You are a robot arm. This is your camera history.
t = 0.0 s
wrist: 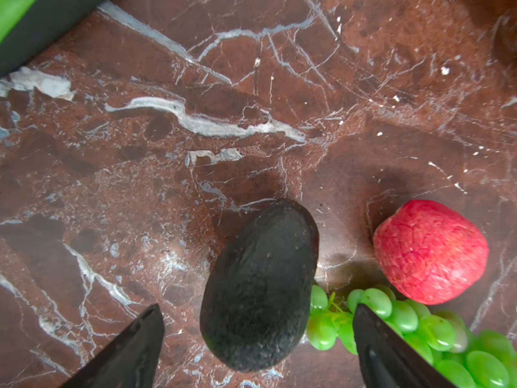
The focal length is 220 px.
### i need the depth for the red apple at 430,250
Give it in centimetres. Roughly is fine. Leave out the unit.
12

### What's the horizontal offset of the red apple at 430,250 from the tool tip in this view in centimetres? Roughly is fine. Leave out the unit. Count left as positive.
-10

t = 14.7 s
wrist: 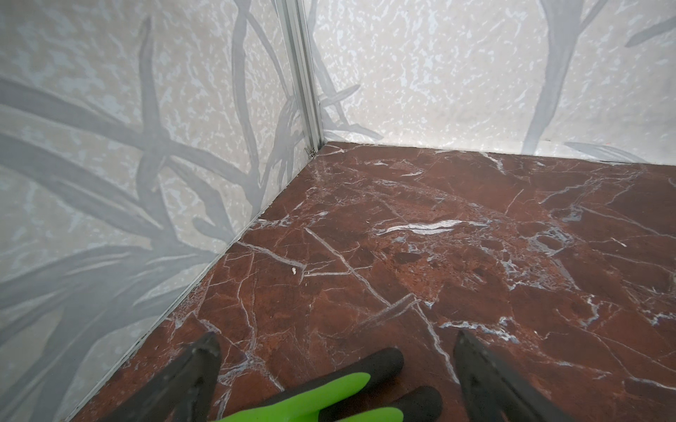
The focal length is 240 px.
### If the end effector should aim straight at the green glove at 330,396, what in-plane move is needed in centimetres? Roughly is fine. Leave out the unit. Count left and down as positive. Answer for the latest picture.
0, 8

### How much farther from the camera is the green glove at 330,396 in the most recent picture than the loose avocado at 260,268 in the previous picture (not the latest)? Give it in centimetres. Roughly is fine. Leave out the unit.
5

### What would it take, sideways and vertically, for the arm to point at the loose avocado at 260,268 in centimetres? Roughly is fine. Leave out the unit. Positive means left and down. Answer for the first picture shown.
0, -1

